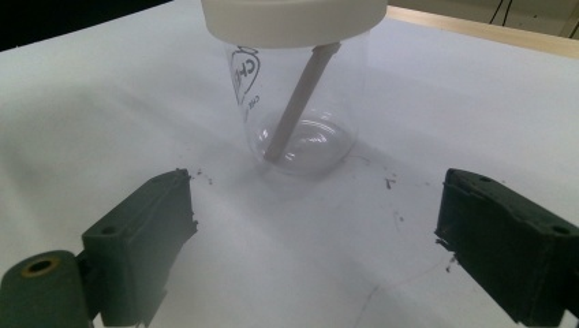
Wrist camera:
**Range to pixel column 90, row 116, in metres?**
0.250

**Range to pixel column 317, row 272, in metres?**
0.138

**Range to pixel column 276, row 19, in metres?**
0.104

